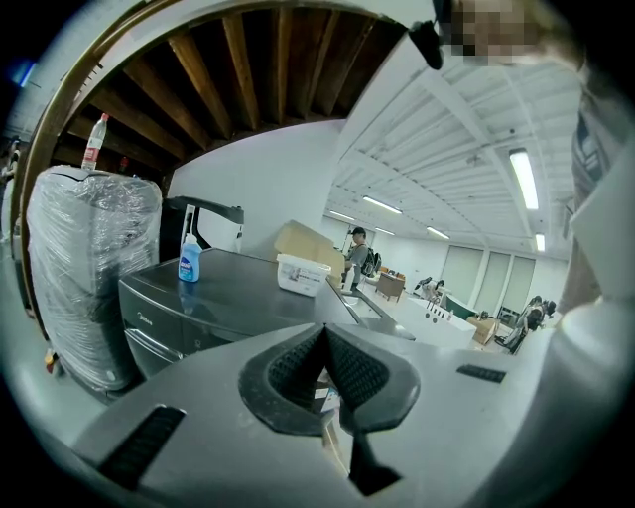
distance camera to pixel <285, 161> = 142 cm
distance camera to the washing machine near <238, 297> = 32 cm
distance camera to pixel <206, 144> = 108 cm
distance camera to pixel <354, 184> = 347 cm
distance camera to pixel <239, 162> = 128 cm
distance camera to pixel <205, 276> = 36 cm
